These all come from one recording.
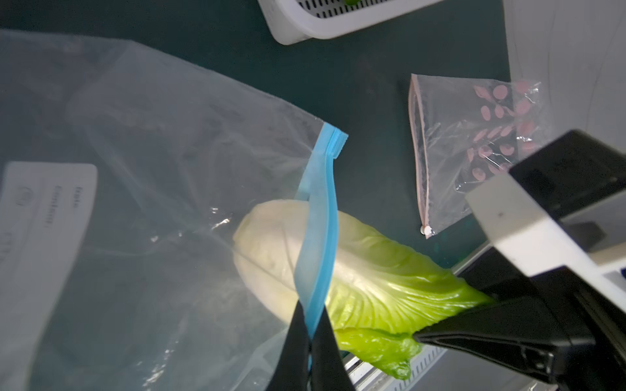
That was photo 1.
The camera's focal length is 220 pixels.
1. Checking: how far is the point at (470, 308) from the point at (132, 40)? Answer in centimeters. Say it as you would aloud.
thirty-four centimetres
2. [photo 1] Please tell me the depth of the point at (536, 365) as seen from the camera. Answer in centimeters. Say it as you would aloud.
thirteen centimetres
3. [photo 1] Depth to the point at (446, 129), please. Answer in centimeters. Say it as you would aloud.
thirty-eight centimetres
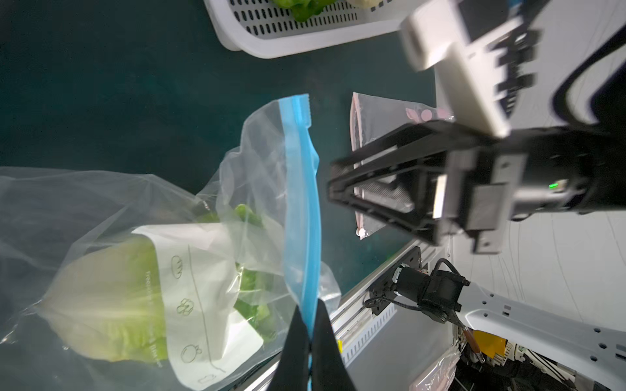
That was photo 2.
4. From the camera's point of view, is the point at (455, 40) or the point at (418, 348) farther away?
the point at (418, 348)
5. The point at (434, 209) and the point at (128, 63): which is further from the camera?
the point at (128, 63)
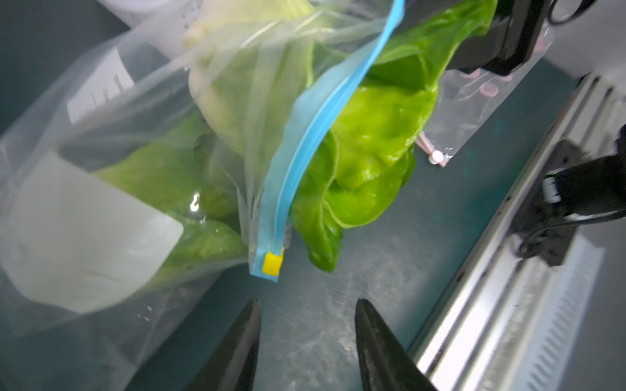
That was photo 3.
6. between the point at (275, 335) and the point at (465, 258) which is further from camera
the point at (465, 258)
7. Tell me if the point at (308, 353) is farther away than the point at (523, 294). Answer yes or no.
no
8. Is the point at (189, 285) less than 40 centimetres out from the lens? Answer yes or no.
yes
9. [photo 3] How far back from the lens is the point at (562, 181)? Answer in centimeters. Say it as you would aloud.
thirty centimetres
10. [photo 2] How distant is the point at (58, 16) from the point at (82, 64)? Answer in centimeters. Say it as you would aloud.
four centimetres
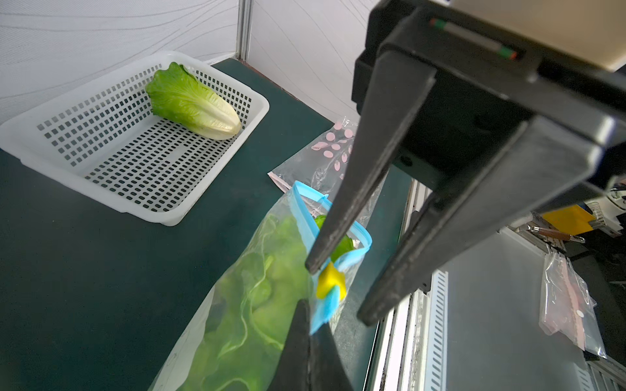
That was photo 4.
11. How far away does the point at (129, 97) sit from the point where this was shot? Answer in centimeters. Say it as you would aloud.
forty-four centimetres
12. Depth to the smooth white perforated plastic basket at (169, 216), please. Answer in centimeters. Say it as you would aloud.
thirty centimetres
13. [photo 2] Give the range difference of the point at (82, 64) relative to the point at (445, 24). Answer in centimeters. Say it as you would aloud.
eight centimetres
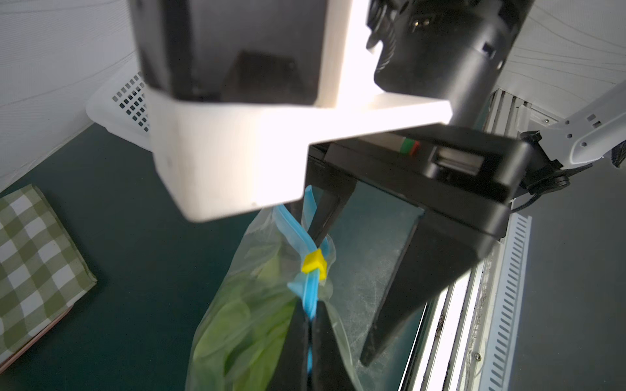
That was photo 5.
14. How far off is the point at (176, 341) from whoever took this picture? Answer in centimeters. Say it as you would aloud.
thirty-two centimetres
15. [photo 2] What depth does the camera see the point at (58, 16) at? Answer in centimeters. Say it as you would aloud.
eighteen centimetres
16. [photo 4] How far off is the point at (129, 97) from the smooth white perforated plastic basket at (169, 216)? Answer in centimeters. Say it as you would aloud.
thirty centimetres
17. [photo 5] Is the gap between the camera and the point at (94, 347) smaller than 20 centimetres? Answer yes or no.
no
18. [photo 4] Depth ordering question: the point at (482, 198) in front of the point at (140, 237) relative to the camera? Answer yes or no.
yes
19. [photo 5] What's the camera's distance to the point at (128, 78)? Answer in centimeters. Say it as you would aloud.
thirty-eight centimetres
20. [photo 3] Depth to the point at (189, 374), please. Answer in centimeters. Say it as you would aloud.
nineteen centimetres
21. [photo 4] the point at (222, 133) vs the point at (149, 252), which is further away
the point at (222, 133)
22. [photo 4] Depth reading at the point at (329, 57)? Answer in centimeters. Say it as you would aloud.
sixty-eight centimetres
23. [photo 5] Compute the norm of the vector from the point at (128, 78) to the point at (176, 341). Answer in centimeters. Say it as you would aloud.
forty-one centimetres
